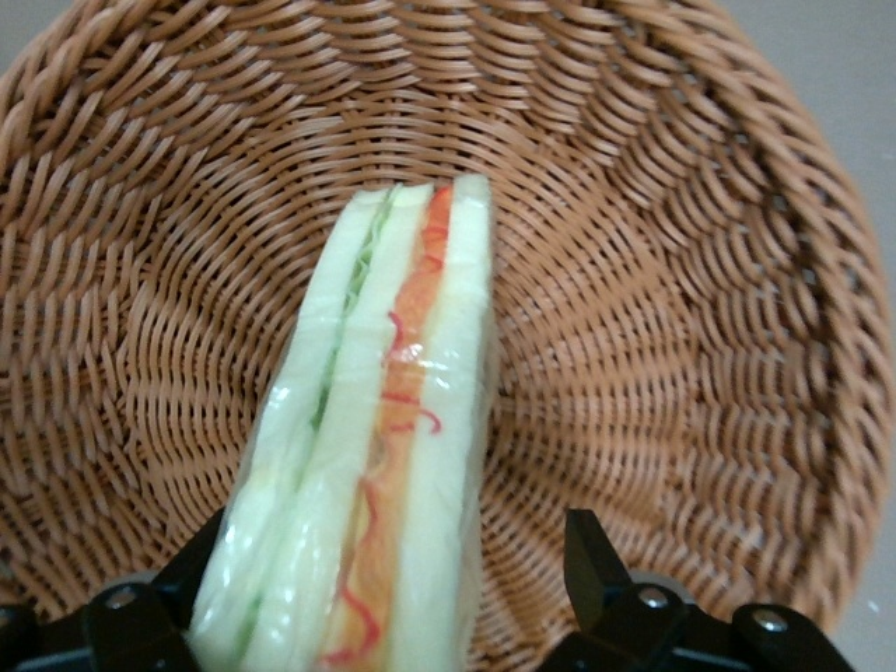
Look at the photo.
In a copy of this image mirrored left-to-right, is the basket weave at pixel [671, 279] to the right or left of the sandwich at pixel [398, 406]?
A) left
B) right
A
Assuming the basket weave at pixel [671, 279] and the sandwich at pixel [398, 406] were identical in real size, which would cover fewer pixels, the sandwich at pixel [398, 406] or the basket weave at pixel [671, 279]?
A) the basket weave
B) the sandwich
A
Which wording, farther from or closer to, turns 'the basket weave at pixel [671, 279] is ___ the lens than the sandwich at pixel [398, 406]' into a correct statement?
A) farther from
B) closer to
A
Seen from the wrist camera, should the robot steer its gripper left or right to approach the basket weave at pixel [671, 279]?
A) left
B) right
B
